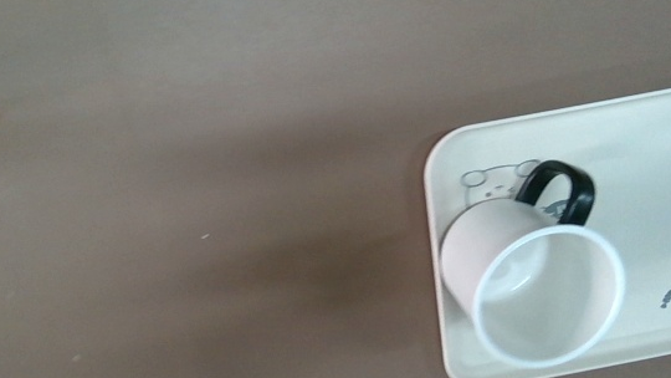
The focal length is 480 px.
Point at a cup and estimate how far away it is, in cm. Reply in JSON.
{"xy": [537, 282], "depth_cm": 37.7}
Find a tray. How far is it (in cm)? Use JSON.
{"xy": [639, 143], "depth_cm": 35.3}
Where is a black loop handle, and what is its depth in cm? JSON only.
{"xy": [582, 195], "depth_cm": 28.7}
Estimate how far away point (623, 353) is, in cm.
40.7
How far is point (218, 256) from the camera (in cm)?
36.0
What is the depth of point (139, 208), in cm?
34.5
